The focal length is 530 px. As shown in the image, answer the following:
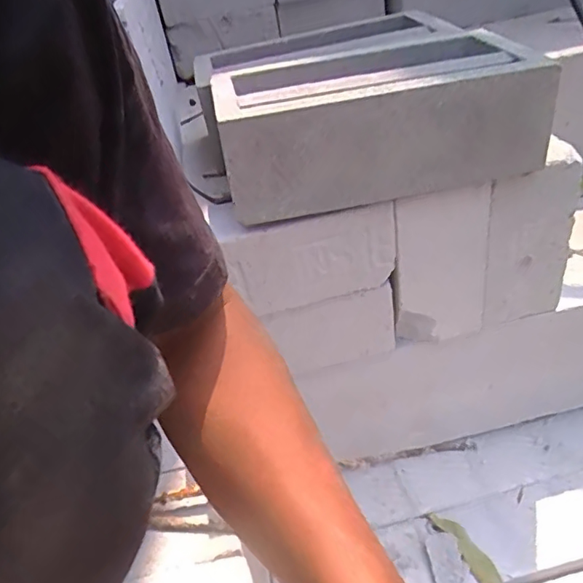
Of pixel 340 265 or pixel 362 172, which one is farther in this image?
pixel 340 265

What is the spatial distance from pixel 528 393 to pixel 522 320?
13.7 centimetres

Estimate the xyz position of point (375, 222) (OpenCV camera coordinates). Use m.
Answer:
(0.080, -0.066, 0.499)

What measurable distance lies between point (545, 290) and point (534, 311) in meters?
0.034

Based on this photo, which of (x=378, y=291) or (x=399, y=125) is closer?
(x=399, y=125)

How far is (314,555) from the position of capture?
0.820 ft

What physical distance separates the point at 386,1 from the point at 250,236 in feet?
1.942

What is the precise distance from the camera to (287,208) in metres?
0.471

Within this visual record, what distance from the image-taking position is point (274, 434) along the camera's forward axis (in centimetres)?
28.1

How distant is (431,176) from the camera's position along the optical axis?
49.4 centimetres

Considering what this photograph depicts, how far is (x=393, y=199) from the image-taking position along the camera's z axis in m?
0.495

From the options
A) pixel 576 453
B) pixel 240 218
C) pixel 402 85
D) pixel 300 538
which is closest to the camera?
pixel 300 538

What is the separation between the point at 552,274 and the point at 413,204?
0.193m

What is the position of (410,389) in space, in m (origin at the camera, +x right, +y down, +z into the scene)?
(0.149, 0.122, 0.659)

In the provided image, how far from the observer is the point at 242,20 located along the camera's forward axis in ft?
2.809

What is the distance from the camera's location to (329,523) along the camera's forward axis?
0.834 ft

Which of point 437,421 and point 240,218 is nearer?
point 240,218

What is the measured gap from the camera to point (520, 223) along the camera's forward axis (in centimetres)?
53.1

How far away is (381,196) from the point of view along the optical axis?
482 millimetres

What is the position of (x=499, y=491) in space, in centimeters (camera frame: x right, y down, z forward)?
(26.6, 25.6, 67.8)

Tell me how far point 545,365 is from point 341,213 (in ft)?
1.274

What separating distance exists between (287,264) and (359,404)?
0.744 ft

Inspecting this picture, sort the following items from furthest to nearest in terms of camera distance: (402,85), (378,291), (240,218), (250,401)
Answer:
(378,291)
(240,218)
(402,85)
(250,401)
